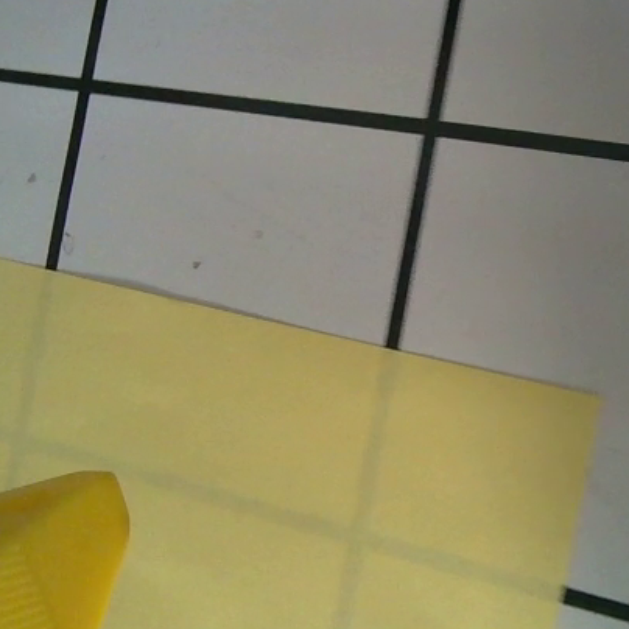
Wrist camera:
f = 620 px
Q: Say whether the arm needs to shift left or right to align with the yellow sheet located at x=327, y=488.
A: Left, I think.
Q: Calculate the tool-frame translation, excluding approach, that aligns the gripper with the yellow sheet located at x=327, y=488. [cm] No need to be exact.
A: Move 2 cm to the left and 4 cm down.
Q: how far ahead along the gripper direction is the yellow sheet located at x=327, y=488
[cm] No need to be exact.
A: Still 4 cm.
